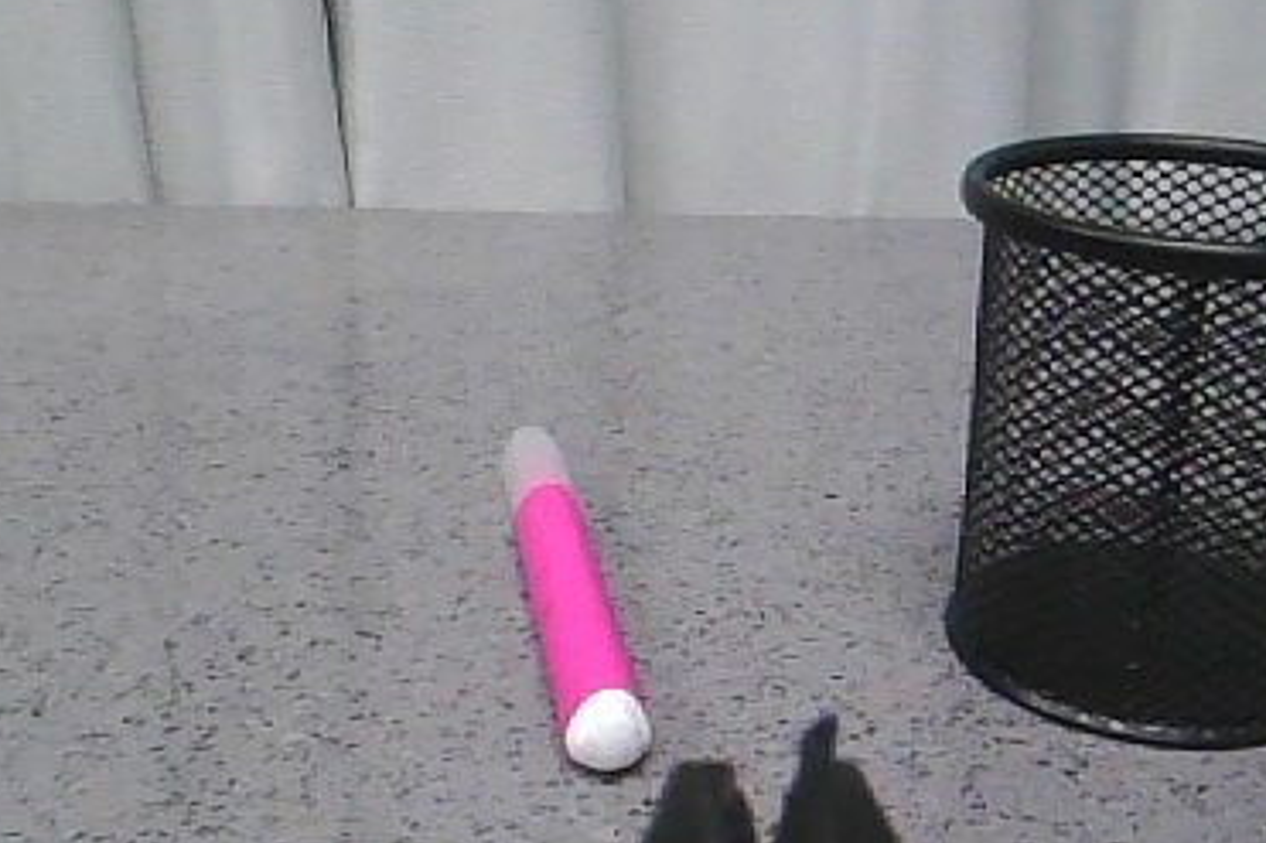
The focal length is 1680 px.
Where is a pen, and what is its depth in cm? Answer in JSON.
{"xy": [578, 605], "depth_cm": 32.6}
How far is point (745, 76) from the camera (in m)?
0.662
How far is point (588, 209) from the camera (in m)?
0.657
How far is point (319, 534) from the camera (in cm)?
38.4
